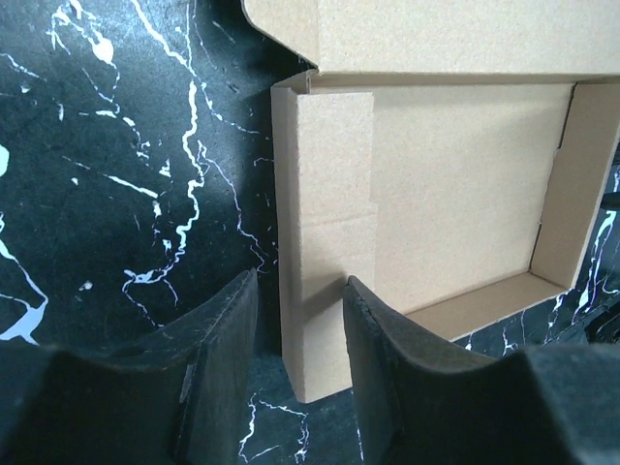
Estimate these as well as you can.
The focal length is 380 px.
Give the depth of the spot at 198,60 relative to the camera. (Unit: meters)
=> about 0.131 m
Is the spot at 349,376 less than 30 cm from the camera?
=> yes
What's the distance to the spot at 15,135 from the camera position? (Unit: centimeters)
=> about 11.5 cm
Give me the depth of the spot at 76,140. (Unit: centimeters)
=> about 12.3 cm
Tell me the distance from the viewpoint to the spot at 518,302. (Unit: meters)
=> about 0.242 m
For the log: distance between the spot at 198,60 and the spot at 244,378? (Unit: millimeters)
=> about 108 mm
